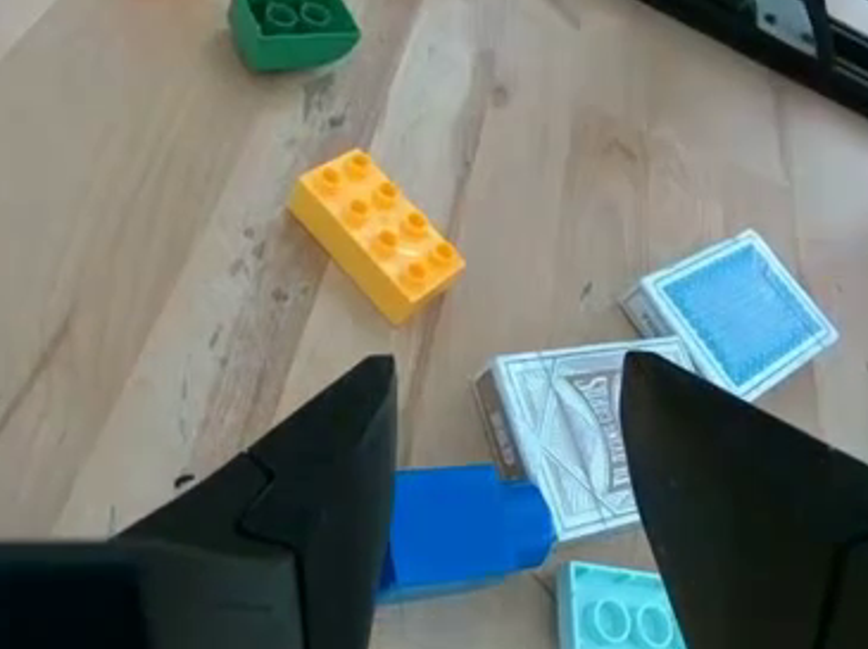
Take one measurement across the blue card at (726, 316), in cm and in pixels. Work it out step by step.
Real size ≈ 6.3 cm
Edges: (683, 260), (776, 381)
Size in pixels = √((776 − 683)² + (381 − 260)²) = 153 px
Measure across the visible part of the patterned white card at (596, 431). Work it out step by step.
Real size ≈ 6.6 cm
Edges: (586, 345), (608, 529)
Size in pixels = √((608 − 586)² + (529 − 345)²) = 185 px
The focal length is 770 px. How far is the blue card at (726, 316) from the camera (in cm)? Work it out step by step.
Depth = focal length × real size / size in pixels = 770 × 6.3 / 153 = 31.7 cm
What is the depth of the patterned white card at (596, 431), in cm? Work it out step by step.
Depth = focal length × real size / size in pixels = 770 × 6.6 / 185 = 27.5 cm
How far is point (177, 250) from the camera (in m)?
0.268
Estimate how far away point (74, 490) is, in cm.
21.4
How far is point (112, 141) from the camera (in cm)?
28.2
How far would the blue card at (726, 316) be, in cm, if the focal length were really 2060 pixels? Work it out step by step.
Depth = focal length × real size / size in pixels = 2060 × 6.3 / 153 = 84.8 cm
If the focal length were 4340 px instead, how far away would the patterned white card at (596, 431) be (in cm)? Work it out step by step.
Depth = focal length × real size / size in pixels = 4340 × 6.6 / 185 = 154.8 cm
